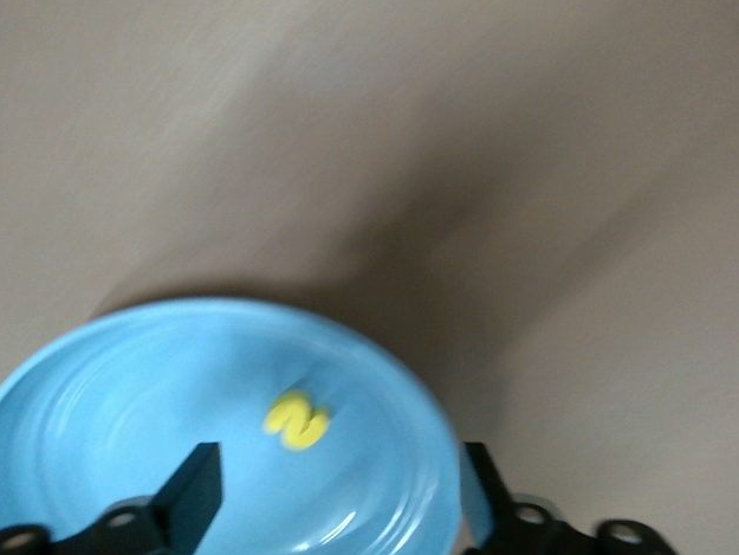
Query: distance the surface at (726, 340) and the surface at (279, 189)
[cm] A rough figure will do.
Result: Roughly 21 centimetres.
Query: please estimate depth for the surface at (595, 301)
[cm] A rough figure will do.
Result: Roughly 20 centimetres.
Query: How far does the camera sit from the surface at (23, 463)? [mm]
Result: Roughly 188 millimetres.
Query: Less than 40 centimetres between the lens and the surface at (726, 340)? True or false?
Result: True.
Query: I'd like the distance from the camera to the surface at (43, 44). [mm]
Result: Roughly 151 millimetres.
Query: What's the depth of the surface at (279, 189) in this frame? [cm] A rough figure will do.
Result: Roughly 17 centimetres.
